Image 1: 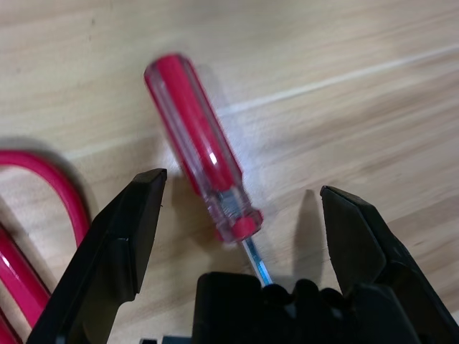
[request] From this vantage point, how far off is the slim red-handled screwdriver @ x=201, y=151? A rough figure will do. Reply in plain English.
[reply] About 11 cm from the camera.
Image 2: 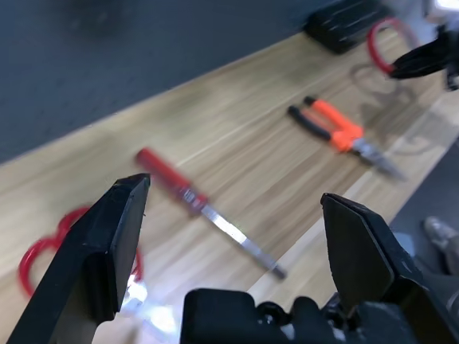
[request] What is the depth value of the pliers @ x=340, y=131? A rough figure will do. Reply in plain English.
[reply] Looks like 38 cm.
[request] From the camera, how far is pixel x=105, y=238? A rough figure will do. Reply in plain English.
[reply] 8 cm, roughly.
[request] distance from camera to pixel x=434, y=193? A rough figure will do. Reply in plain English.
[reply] About 106 cm.
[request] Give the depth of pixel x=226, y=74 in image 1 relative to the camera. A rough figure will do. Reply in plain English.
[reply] It's about 14 cm away.
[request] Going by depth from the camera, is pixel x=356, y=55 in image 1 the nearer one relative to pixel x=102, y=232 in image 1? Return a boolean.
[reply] false
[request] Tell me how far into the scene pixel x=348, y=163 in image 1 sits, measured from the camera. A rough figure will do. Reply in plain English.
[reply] Around 14 cm.
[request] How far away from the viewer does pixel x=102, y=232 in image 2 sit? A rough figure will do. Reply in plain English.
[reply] Close to 8 cm.
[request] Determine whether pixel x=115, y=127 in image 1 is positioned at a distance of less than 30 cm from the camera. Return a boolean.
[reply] true
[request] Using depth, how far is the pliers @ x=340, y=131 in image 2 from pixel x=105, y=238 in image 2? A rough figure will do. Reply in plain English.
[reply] Somewhere around 35 cm.
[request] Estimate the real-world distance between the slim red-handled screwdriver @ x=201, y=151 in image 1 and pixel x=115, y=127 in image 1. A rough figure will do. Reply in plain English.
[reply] Straight line: 5 cm.
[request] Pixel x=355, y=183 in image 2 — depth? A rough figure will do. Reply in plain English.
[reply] Around 34 cm.
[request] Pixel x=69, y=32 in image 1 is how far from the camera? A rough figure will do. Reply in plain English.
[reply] The camera is 14 cm from pixel x=69, y=32 in image 1.
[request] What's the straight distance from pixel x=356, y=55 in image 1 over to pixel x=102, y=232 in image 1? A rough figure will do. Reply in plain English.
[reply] Roughly 15 cm in a straight line.
